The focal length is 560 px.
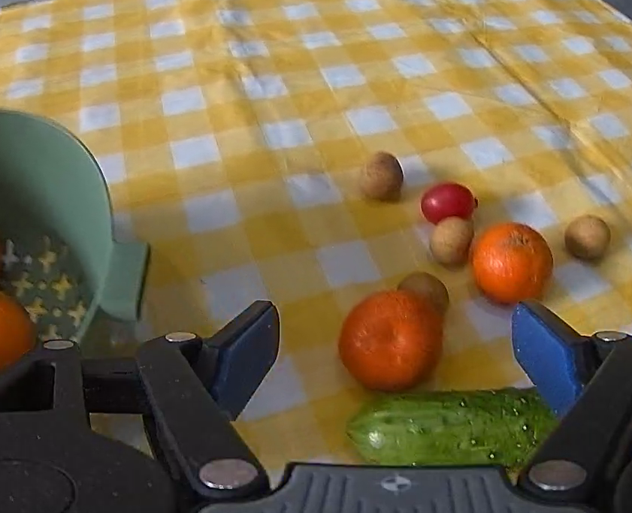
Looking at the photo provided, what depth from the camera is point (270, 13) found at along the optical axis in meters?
0.477

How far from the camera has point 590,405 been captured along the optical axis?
0.075 metres

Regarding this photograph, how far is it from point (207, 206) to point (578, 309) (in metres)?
0.222

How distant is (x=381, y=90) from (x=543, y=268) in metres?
0.203

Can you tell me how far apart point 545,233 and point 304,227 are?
147mm

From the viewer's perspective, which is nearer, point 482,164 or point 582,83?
point 482,164

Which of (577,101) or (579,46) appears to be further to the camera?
(579,46)

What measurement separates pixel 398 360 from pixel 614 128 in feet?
0.974

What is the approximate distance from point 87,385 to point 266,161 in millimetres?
272

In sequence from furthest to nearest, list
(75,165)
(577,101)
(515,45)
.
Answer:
(515,45)
(577,101)
(75,165)

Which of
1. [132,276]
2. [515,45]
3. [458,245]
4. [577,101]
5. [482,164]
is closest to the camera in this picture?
[132,276]

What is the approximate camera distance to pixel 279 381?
263mm

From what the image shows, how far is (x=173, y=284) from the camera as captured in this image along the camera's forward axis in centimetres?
29.4

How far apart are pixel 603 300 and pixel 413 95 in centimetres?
21.0

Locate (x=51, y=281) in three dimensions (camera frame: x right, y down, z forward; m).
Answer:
(-0.147, 0.018, 0.288)

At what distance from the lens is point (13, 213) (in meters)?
0.285

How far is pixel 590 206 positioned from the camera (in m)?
0.338

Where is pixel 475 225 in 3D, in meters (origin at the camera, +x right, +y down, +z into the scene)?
(0.096, -0.018, 0.329)

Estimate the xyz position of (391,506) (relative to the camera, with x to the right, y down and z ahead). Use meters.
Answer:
(0.007, 0.027, 0.056)

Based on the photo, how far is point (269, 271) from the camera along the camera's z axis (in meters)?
0.303

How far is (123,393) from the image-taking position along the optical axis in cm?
10.0

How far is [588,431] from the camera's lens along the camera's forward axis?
2.66 inches

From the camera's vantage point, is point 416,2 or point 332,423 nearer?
point 332,423
